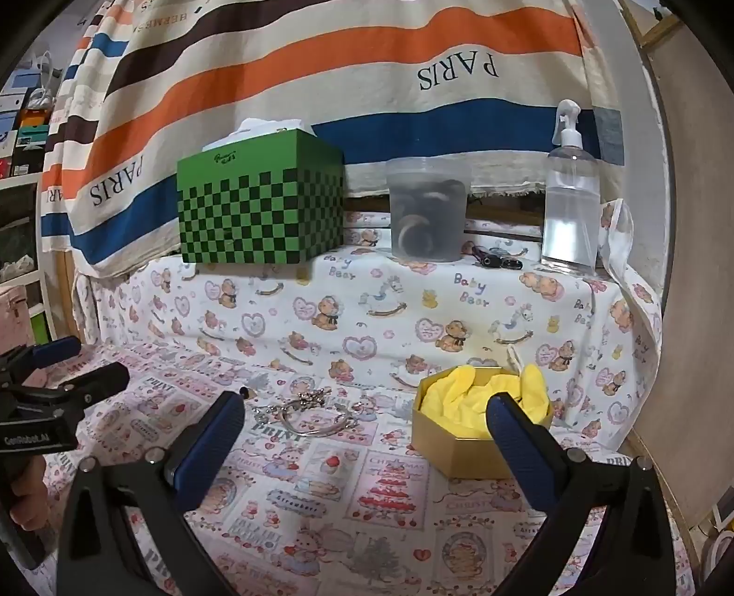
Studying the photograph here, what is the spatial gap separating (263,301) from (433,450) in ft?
0.778

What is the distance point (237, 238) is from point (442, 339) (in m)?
0.239

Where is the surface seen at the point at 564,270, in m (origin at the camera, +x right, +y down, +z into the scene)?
(0.217, -0.033, 0.258)

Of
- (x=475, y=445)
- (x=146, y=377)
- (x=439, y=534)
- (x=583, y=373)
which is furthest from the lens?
(x=146, y=377)

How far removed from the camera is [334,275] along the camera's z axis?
11.34 inches

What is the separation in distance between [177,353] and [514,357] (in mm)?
451

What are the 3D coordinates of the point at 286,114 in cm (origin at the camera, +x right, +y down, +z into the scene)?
(-11.2, -25.9, 33.0)

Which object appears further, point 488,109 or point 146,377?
point 146,377

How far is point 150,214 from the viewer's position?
32.3 centimetres

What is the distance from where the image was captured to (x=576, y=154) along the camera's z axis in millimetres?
225

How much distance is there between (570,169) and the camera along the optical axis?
238 mm

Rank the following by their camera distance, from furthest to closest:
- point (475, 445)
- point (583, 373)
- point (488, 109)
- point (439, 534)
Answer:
point (488, 109), point (583, 373), point (475, 445), point (439, 534)

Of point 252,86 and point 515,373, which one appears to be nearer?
point 515,373

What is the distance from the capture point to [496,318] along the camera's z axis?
252 mm

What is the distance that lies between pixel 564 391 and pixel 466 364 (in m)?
0.130

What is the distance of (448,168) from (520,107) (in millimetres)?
152

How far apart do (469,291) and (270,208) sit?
20.5 centimetres

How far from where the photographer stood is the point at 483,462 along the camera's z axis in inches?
6.63

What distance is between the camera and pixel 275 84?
0.308 meters

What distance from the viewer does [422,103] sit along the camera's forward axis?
0.305 meters

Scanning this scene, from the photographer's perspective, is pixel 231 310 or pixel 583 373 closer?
pixel 583 373

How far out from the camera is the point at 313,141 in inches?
10.25

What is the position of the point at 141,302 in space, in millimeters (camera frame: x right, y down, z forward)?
(-379, 3, 372)
